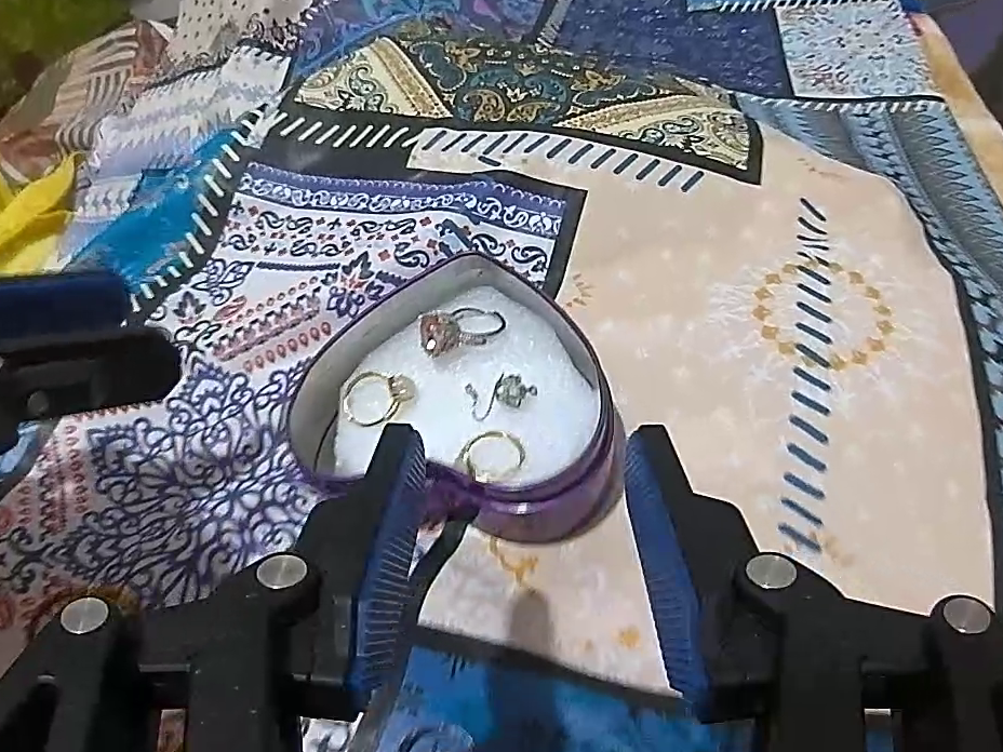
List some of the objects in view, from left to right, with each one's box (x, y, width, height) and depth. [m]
- purple heart-shaped box: [289, 254, 336, 288]; 0.183 m
- ring: [418, 306, 89, 51]; 0.233 m

